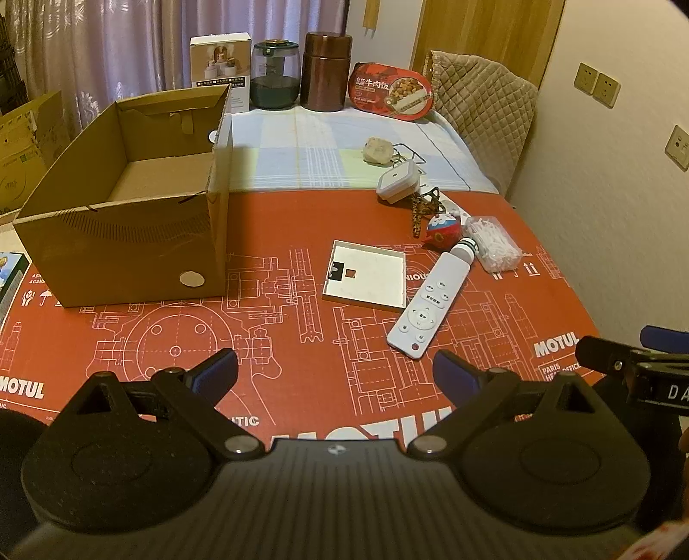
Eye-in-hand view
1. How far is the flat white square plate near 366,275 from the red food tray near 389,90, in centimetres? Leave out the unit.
55.4
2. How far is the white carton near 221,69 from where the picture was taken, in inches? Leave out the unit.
21.9
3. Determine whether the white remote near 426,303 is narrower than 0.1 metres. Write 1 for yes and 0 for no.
1
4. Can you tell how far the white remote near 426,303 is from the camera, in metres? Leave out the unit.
0.328
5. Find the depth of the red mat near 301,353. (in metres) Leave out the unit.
0.290
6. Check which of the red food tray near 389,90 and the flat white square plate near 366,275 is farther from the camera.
red food tray
